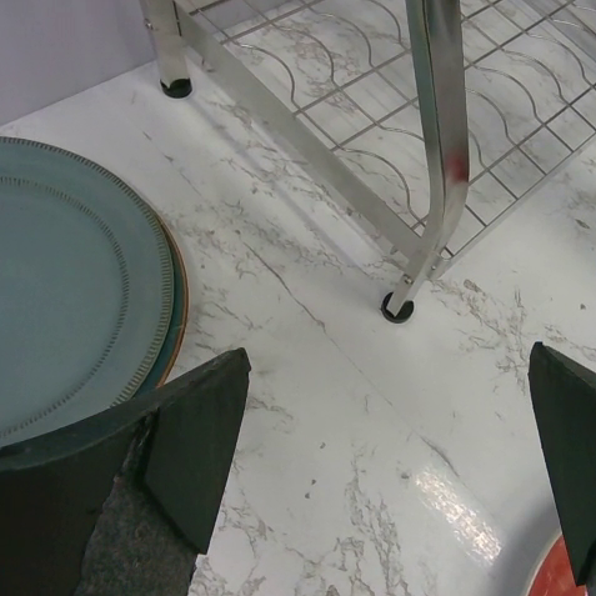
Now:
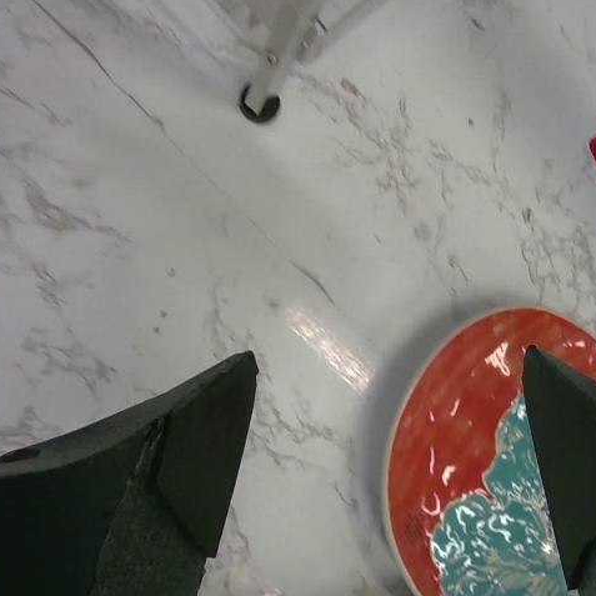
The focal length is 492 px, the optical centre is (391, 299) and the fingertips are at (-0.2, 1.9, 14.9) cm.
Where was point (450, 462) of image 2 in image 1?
out of view
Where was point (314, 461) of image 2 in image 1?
out of view
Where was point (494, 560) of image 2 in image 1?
out of view
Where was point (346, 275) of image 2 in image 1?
[470, 450]
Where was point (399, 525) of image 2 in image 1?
out of view
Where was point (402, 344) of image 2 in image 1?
[528, 521]
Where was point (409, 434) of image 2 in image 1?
out of view
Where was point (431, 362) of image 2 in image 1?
[556, 543]
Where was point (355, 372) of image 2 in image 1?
[480, 549]
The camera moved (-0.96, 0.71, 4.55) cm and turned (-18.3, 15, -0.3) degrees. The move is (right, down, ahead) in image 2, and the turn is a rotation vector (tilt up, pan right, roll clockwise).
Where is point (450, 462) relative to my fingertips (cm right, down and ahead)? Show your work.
Same point in image 1: out of view, so can't triangulate
Depth by eye ≈ 31.6 cm
Right of the camera = (x - centre x) * depth / focal length = (450 - 391) * 31.6 / 492 = 3.8 cm
Down from the camera = (y - centre y) * depth / focal length = (462 - 299) * 31.6 / 492 = 10.5 cm
From the fingertips = (right, down, depth) - fingertips = (3.8, 10.5, 31.6) - (-0.2, 1.9, 14.9) = (4.0, 8.6, 16.7) cm
Is that point where the fingertips would close? no
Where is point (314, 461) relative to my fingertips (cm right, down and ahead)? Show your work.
Same point in image 1: out of view, so can't triangulate
Depth by eye ≈ 29.0 cm
Right of the camera = (x - centre x) * depth / focal length = (314 - 391) * 29.0 / 492 = -4.5 cm
Down from the camera = (y - centre y) * depth / focal length = (461 - 299) * 29.0 / 492 = 9.5 cm
From the fingertips = (right, down, depth) - fingertips = (-4.5, 9.5, 29.0) - (-0.2, 1.9, 14.9) = (-4.3, 7.6, 14.1) cm
Is that point where the fingertips would close? no
